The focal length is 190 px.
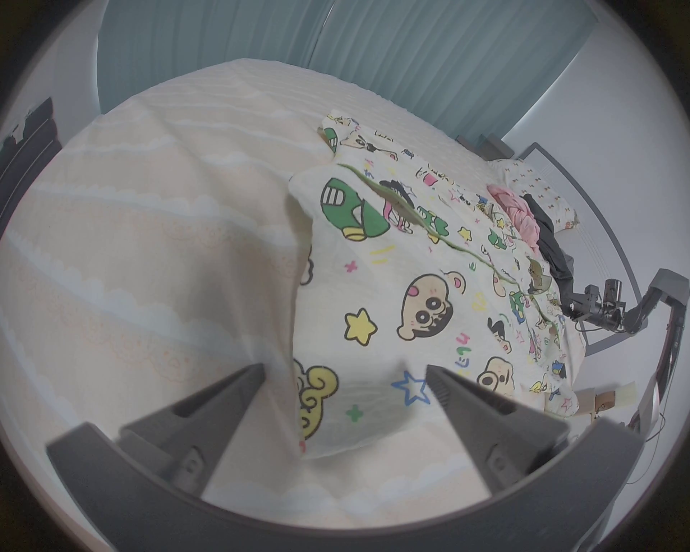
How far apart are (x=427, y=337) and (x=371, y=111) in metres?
0.612

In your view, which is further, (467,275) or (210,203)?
(467,275)

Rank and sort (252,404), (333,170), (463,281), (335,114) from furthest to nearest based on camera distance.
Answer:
1. (335,114)
2. (463,281)
3. (333,170)
4. (252,404)

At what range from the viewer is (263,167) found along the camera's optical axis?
14.7 cm

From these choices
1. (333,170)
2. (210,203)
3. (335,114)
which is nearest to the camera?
(210,203)

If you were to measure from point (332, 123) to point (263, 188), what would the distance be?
22.0 centimetres

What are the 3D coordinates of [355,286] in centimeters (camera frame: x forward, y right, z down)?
(10.8, 0.7, 0.6)

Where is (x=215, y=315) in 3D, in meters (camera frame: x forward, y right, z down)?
(0.083, -0.066, 0.021)

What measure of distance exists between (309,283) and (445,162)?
56.3cm

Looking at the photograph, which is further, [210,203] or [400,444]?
[210,203]

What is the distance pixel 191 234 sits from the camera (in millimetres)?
95

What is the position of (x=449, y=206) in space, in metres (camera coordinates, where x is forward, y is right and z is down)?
(0.255, 0.163, -0.108)

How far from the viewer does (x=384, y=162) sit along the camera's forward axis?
0.239 metres

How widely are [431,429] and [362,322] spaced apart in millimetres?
88

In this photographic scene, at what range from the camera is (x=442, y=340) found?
12.4 centimetres

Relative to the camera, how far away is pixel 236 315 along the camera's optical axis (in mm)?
87

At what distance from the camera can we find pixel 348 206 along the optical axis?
0.122 meters

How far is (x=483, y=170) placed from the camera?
0.786 m

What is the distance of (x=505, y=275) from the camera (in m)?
0.236

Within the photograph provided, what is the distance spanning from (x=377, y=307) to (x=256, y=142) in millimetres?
206

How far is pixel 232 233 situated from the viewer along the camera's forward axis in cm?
10.7

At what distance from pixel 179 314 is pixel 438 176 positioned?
0.405 metres

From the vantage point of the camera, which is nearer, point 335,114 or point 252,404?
point 252,404
